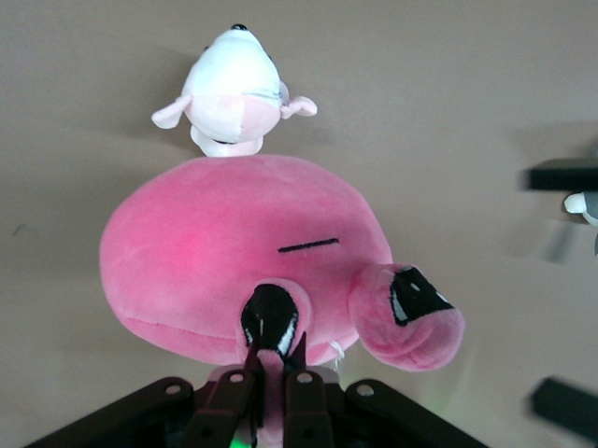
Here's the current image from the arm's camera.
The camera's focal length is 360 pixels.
In this image, the depth of the toy at <234, 253> is roughly 17.9 cm.
In this image, the depth of the spot at <98, 306> is roughly 51.7 cm.
In this image, the depth of the spot at <520, 47> is roughly 61.3 cm.
In this image, the depth of the spot at <219, 369> is roughly 13.7 cm.
